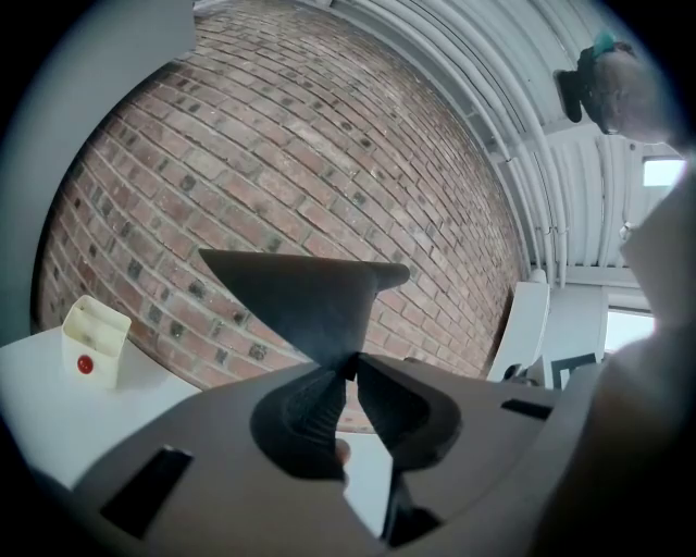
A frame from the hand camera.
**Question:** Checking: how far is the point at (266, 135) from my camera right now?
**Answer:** 30.5 cm

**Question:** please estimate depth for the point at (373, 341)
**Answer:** 46.0 cm

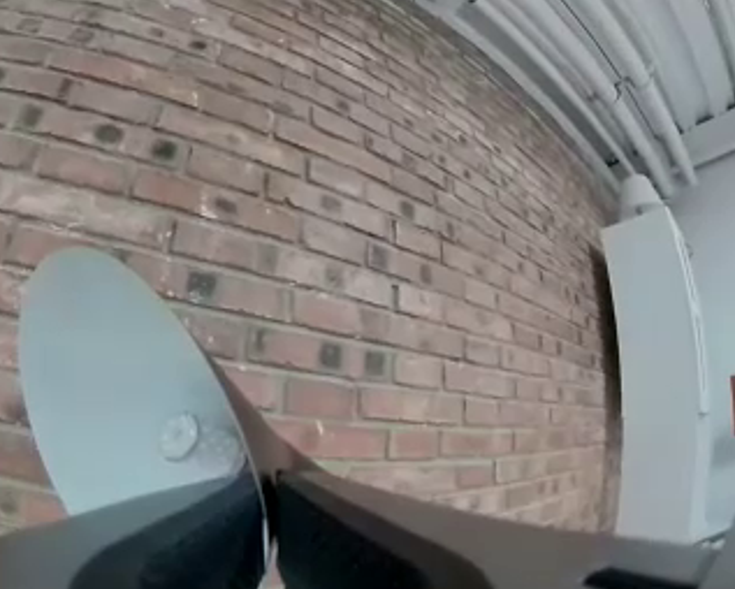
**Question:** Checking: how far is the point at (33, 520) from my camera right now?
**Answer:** 20.7 cm

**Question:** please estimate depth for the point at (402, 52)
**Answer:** 84.4 cm

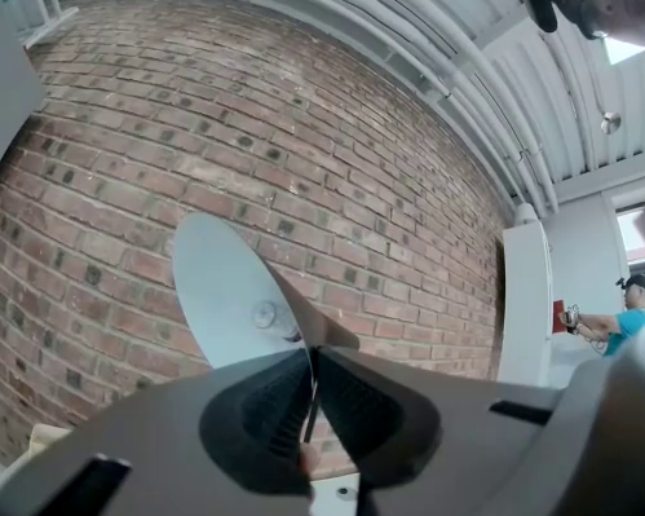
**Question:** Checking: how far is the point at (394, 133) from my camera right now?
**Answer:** 70.2 cm

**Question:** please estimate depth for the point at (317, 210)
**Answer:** 47.9 cm

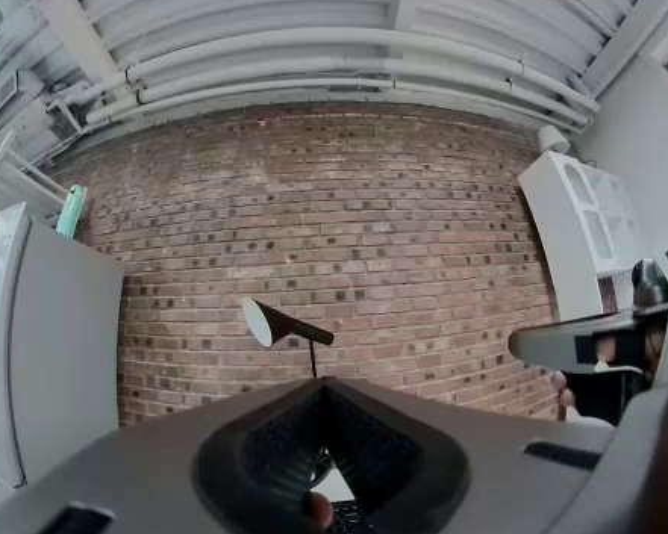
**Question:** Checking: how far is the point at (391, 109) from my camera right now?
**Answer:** 126.4 cm

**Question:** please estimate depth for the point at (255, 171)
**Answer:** 104.2 cm

